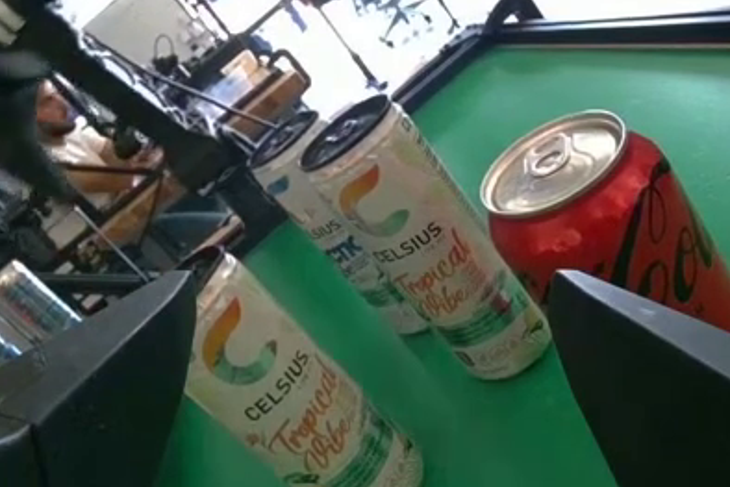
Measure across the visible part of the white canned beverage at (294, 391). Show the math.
Actual size ≈ 5.1 cm
Edge pixels: (243, 441), (328, 359)
Size in pixels = √((328 - 243)² + (441 - 359)²) = 118 px
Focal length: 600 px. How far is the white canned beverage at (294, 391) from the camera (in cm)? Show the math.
Distance from the camera = focal length · actual size / size in pixels = 600 · 5.1 / 118 = 25.9 cm
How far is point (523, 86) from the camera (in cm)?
62.4
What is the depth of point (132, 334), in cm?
8.0
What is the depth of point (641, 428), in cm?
8.1
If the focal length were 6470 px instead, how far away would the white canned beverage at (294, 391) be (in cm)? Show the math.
Distance from the camera = focal length · actual size / size in pixels = 6470 · 5.1 / 118 = 279.6 cm
